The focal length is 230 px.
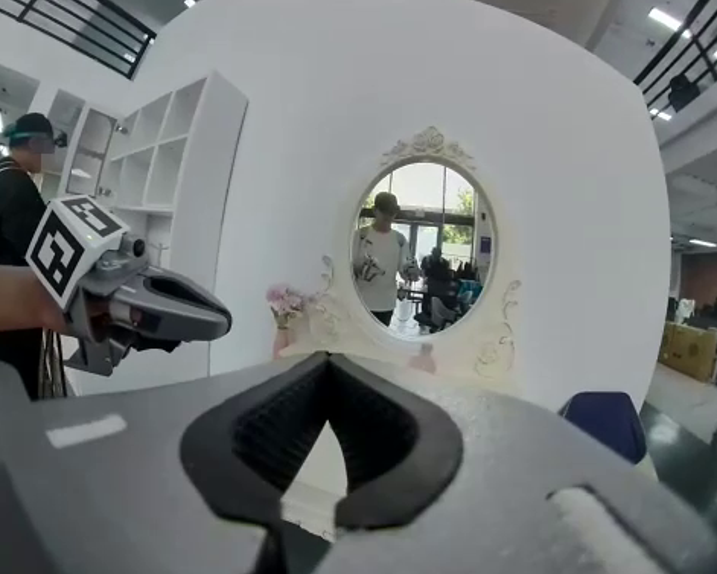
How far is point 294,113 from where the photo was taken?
73.7cm

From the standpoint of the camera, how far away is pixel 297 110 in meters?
0.732

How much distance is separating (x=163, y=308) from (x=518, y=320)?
30.64 inches

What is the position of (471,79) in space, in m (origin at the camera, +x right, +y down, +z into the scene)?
(0.408, -0.666, 0.554)

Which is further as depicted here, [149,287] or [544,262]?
[544,262]

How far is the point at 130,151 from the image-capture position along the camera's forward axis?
2.485 feet

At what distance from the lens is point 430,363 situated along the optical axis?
652 millimetres

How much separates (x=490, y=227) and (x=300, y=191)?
0.647 metres

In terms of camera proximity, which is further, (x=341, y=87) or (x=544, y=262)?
(x=341, y=87)

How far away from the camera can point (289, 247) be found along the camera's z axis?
808 millimetres

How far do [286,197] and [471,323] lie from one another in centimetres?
75.1

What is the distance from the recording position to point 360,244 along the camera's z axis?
0.734 m

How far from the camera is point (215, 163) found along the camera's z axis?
758mm

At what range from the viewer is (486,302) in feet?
2.087

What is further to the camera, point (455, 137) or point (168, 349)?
point (455, 137)

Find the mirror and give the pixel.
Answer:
(428, 247)

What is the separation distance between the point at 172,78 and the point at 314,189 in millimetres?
1584

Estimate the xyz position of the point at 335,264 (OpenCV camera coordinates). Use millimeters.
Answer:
(-73, -73, 740)
